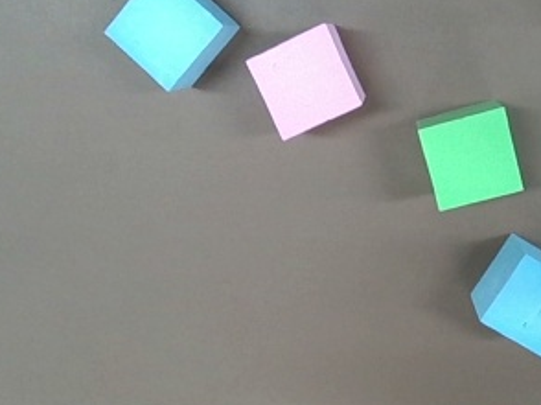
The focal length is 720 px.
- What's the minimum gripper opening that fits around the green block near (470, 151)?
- 5.9 centimetres
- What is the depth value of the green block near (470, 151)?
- 49.1 centimetres
